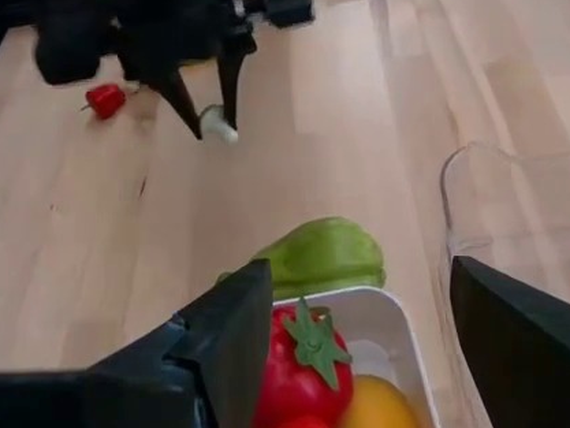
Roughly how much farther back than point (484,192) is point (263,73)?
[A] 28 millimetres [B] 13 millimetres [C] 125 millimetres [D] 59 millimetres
[C]
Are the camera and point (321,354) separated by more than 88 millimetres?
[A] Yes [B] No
[A]
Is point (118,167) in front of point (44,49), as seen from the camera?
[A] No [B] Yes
[A]
